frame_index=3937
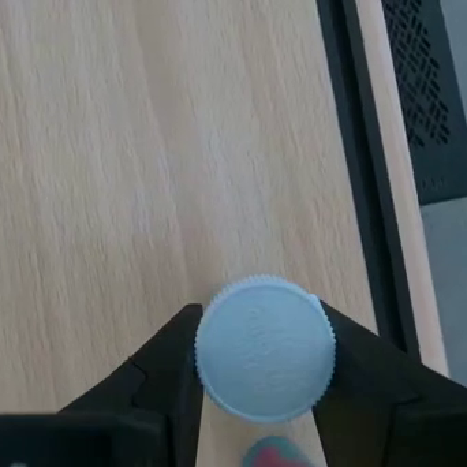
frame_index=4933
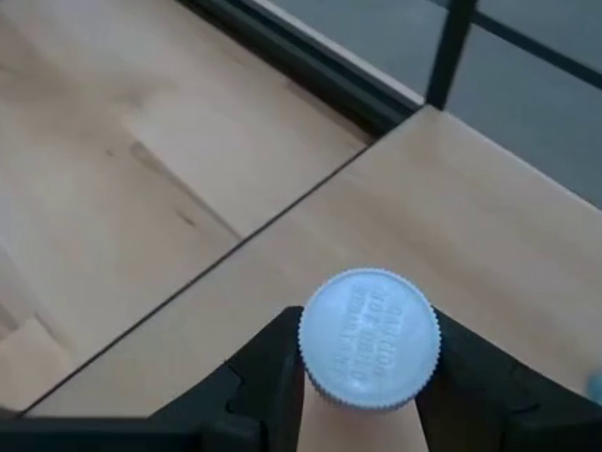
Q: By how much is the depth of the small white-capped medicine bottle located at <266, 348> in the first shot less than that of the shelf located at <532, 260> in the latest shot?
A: 0.085 m
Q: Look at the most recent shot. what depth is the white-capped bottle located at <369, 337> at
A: 0.084 m
